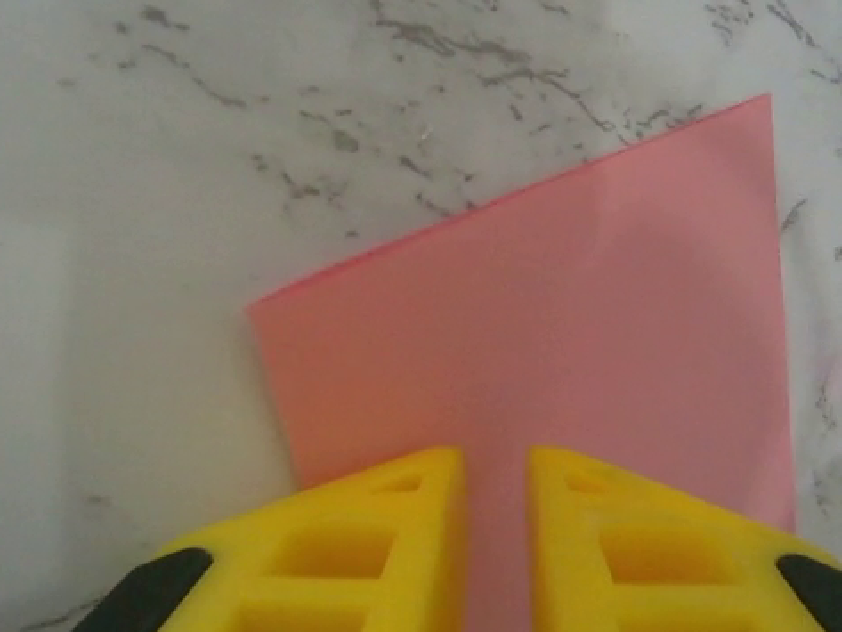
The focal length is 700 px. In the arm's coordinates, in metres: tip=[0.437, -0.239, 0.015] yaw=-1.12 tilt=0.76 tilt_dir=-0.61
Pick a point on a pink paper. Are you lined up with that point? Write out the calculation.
Pink paper: at (593, 312)
Where the gripper would land if lowered vertically: (490, 478)
Gap right in the image ≈ 0.020 m
Gap up in the image ≈ 0.020 m
Image right, in the arm's axes = (cos(yaw), sin(yaw)) = (cos(-1.12), sin(-1.12)) = (0.436, -0.900)
Image up, in the arm's axes = (-sin(yaw), cos(yaw)) = (0.900, 0.436)
Move = gap right × image right + gap up × image up = 0.020 × (0.436, -0.900) + 0.020 × (0.900, 0.436) = (0.027, -0.009) m
Target = tip + move = (0.437, -0.239) + (0.027, -0.009) = (0.464, -0.248) m
Length of the move = √(0.027² + (-0.009)²) = 0.028 m
Lined up (within 0.02 m)? 0.028 ≥ 0.02, so no
